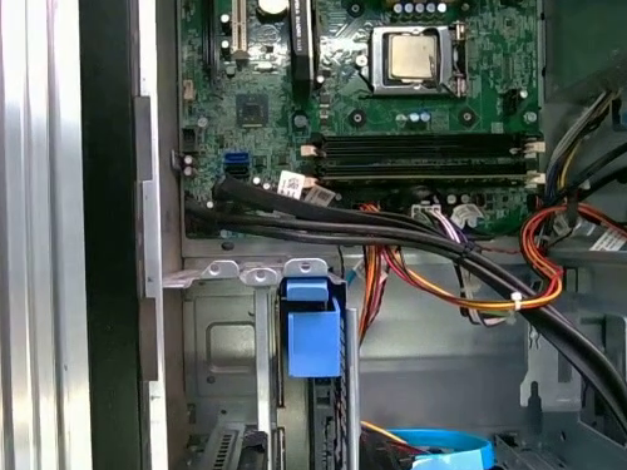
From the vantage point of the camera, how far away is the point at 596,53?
0.30 m

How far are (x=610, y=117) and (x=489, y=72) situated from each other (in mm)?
94

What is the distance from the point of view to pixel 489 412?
359 mm

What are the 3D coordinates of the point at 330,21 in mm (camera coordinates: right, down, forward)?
(11, -145, 344)

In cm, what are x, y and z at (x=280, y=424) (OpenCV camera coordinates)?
(-1.4, 7.8, 20.0)

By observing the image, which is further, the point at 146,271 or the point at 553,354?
the point at 553,354

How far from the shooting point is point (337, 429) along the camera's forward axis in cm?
20.5

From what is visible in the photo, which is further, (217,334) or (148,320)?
(217,334)

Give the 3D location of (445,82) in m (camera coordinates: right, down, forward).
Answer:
(0.088, -0.102, 0.341)

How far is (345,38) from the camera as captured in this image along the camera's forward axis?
1.128 ft

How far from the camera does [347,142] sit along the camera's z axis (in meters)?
0.34

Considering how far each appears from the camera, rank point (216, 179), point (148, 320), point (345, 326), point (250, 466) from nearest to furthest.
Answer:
1. point (250, 466)
2. point (148, 320)
3. point (345, 326)
4. point (216, 179)

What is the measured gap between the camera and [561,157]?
340mm

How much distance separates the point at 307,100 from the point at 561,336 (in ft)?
0.69

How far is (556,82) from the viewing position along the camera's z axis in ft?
1.14

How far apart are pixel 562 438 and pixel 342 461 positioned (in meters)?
0.19

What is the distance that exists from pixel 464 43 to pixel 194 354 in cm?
28.4

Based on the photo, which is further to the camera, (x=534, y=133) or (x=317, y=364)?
(x=534, y=133)

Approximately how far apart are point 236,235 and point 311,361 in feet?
0.52

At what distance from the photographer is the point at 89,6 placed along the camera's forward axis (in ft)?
0.59

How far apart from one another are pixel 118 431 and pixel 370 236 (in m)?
0.16

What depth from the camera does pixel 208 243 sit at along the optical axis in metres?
0.34

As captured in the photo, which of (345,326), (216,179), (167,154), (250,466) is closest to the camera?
(250,466)
